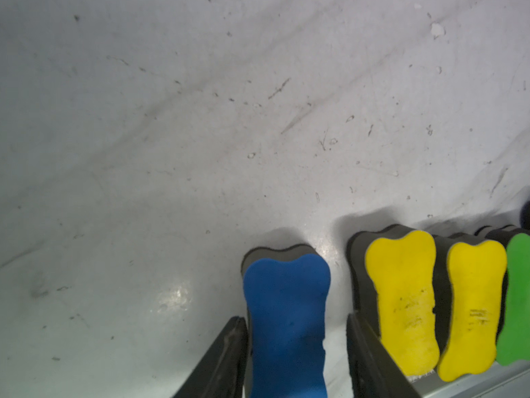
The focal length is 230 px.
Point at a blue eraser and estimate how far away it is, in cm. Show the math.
Position in the image: (286, 343)
Edges: (248, 320), (324, 320)
Apparent span = 324 - 248 = 76 px
Real span: about 3.1 cm
Depth = focal length * real span / apparent span = 230 * 3.1 / 76 = 9.4 cm
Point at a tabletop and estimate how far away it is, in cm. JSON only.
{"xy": [128, 166], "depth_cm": 9.0}
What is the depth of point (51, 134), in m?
0.083
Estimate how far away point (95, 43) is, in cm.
8.2
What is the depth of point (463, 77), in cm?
11.9
